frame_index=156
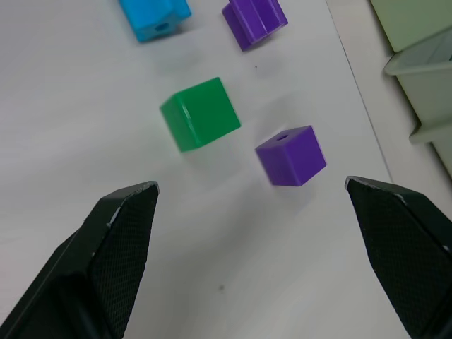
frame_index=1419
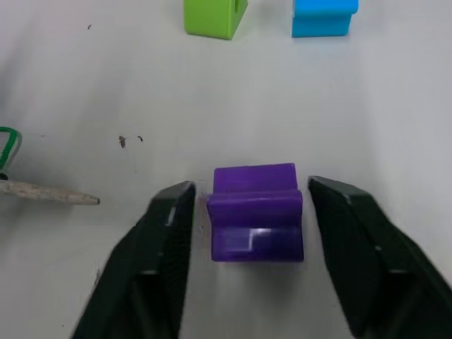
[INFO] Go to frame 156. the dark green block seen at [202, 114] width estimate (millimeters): 37
